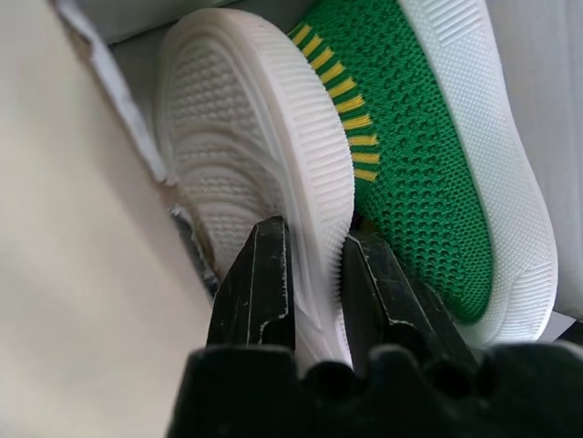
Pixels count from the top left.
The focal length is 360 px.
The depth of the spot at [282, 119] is 7.6 cm.
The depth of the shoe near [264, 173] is 8.7 cm.
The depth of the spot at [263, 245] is 7.8 cm.
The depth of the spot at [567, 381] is 5.2 cm.
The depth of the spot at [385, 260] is 7.5 cm.
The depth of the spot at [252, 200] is 9.6 cm.
